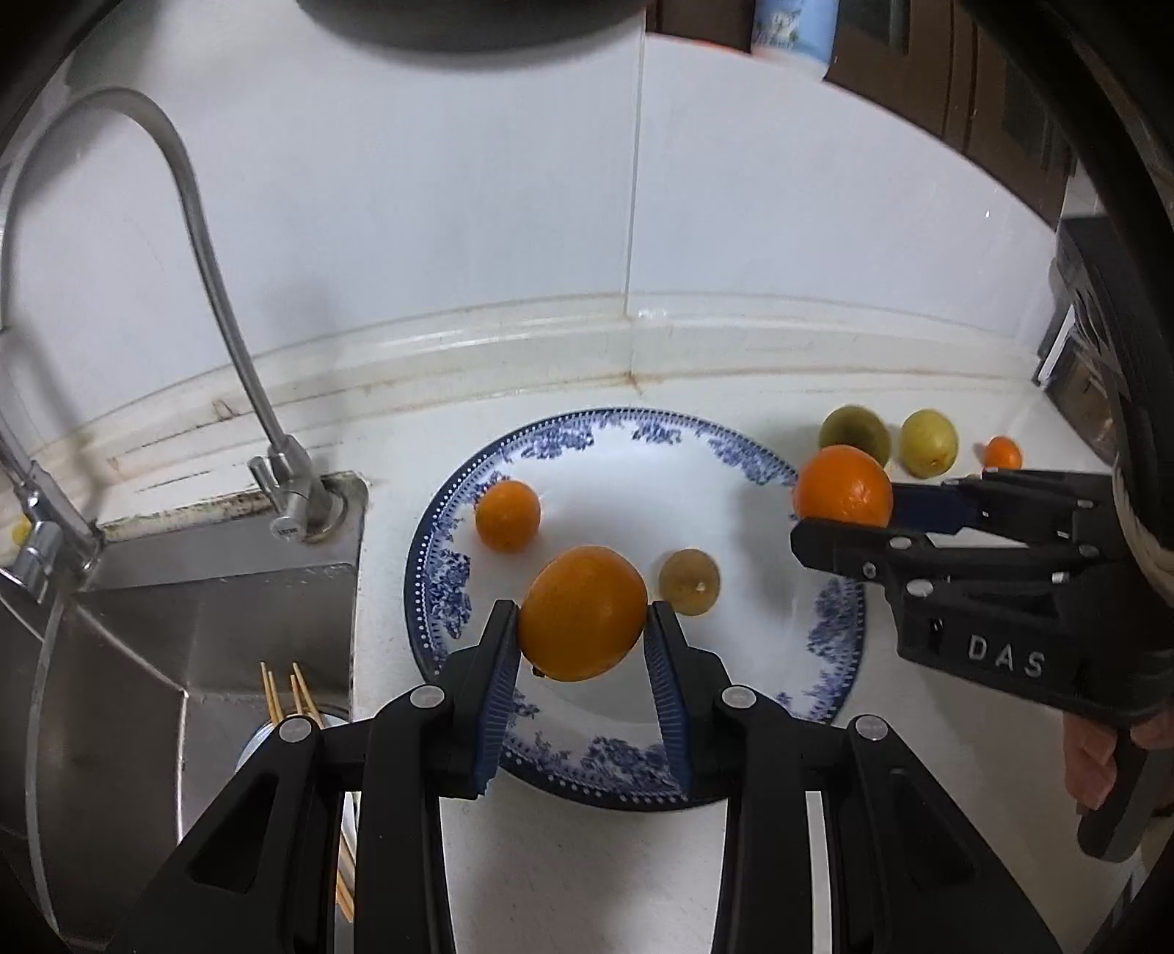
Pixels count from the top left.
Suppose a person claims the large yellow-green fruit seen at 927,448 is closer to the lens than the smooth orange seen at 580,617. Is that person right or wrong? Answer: wrong
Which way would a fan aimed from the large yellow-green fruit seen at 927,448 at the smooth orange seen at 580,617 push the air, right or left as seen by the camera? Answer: left
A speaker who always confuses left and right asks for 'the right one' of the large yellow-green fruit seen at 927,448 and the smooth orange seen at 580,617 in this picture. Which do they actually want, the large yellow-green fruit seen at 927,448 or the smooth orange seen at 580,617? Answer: the smooth orange
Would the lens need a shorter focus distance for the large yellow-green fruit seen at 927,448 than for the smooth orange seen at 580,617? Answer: no
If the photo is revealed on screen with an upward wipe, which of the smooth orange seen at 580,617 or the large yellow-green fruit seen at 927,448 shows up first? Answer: the smooth orange
